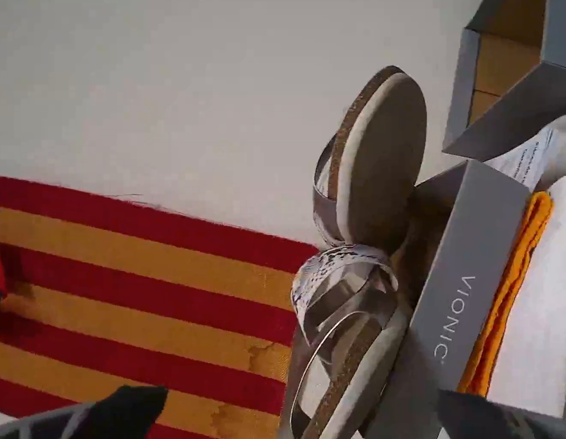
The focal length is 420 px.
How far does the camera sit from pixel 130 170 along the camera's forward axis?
0.603m

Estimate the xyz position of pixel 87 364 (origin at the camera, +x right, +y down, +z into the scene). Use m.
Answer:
(-0.277, 0.196, 0.554)

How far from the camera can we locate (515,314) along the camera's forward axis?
245 millimetres

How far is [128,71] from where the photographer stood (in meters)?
0.625

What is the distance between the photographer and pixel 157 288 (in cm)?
57.2

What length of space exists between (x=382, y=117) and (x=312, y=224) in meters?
0.344

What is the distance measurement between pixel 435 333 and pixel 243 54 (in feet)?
1.707

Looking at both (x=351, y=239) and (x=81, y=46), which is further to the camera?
(x=81, y=46)

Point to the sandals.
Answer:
(347, 317)

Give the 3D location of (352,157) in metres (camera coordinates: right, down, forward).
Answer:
(0.042, -0.038, 0.256)

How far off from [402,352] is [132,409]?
0.583 feet

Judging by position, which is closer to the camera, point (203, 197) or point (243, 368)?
point (243, 368)

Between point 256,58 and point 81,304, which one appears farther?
point 256,58

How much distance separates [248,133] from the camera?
61.1 cm

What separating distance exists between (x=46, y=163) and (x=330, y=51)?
1.457 ft

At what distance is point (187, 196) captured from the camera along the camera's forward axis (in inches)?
23.51

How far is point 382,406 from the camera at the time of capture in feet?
0.747

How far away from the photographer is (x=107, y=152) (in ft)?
1.991
